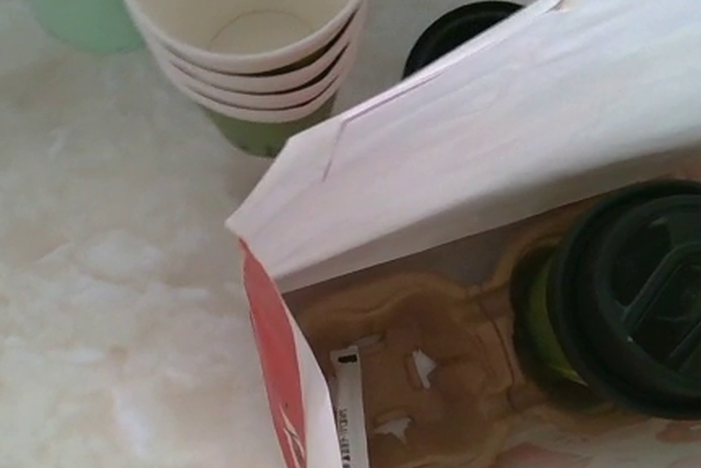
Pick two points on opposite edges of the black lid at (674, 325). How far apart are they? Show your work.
Physical span ≈ 8.4 cm
Endpoints: (666, 416), (689, 182)
Apparent span = √((689 − 666)² + (416 − 182)²) = 235 px
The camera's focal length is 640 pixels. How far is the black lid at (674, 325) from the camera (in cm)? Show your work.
Depth = focal length × physical span / apparent span = 640 × 8.4 / 235 = 22.9 cm
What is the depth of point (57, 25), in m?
0.340
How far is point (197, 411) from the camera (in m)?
0.345
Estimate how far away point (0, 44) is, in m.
0.368
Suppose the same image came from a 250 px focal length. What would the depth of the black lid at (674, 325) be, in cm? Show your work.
Depth = focal length × physical span / apparent span = 250 × 8.4 / 235 = 8.9 cm
